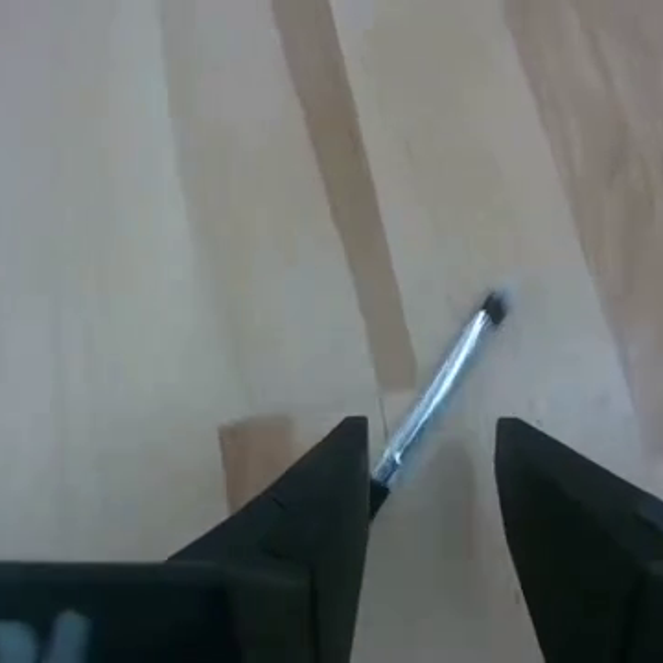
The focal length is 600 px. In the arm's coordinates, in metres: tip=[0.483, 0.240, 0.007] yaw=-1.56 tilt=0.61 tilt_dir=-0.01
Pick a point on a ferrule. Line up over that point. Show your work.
Ferrule: pixel (411, 433)
Spot straight below the gripper: (425, 445)
Gap right in the image ≈ -0.003 m
Gap up in the image ≈ 0.003 m
Image right, in the arm's axes = (cos(yaw), sin(yaw)) = (cos(-1.56), sin(-1.56)) = (0.011, -1.000)
Image up, in the arm's axes = (-sin(yaw), cos(yaw)) = (1.000, 0.011)
Move = gap right · image right + gap up · image up = -0.003 · (0.011, -1.000) + 0.003 · (1.000, 0.011) = (0.003, 0.003) m
Target = tip + move = (0.483, 0.240) + (0.003, 0.003) = (0.486, 0.243) m
Length of the move = √(0.003² + 0.003²) = 0.004 m
Already lined up (within 0.02 m)? 0.004 < 0.02, so yes
